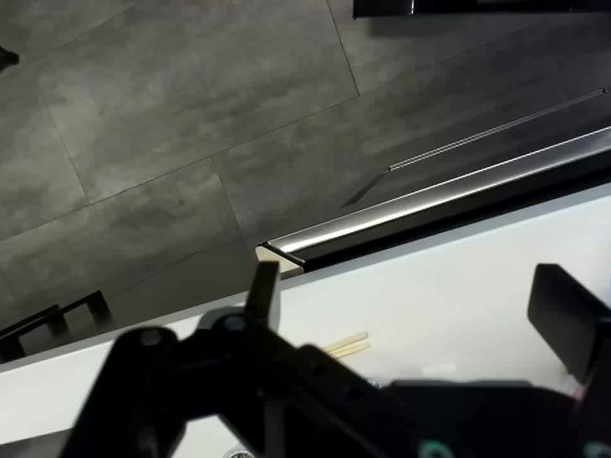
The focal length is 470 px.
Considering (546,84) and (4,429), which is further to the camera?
(546,84)

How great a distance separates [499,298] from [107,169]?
1.38 m

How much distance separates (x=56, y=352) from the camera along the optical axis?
534 mm

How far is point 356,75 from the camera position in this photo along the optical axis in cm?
122.1

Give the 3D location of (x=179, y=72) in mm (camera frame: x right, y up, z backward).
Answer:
(-361, 449, -1347)

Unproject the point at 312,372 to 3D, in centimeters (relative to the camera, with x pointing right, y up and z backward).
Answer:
(0.1, -2.8, -8.9)

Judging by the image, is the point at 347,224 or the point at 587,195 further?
the point at 347,224

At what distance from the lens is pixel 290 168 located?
52.19 inches

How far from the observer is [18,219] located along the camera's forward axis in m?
1.63

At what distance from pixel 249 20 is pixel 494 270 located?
1.10m

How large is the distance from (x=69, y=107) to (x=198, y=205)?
0.51 meters

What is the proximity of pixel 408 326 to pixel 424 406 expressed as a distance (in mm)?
329

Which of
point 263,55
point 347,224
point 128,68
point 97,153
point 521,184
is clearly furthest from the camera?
point 97,153

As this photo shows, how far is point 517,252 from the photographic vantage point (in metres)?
0.36

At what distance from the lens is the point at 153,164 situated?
144.0 cm

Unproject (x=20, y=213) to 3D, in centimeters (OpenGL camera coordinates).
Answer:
(-97.3, 5.3, -162.0)

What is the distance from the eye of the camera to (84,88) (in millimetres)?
1441

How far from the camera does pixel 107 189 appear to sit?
1504mm

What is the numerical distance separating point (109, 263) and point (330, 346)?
1319 millimetres

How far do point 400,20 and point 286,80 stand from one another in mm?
329

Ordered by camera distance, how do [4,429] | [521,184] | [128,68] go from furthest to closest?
[128,68], [4,429], [521,184]

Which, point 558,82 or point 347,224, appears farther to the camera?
point 558,82

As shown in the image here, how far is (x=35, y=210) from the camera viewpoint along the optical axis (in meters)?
1.60
